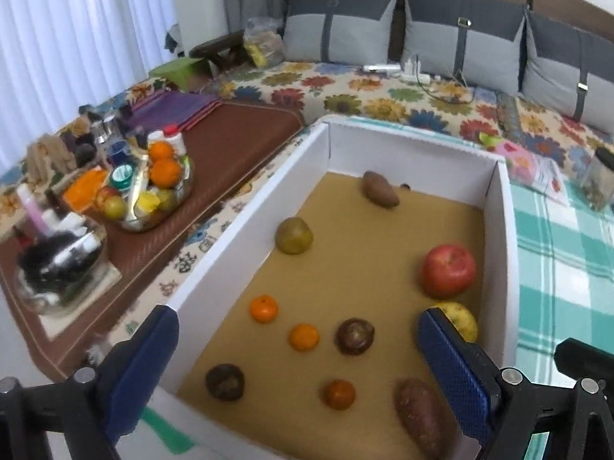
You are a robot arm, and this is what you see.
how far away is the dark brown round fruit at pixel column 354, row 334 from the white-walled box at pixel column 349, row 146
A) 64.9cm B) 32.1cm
B) 32.1cm
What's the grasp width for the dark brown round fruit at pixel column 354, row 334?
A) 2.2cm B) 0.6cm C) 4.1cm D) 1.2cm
C) 4.1cm
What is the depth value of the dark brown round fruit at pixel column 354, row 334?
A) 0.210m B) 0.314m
B) 0.314m
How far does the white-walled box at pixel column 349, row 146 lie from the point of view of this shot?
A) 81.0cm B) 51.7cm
B) 51.7cm
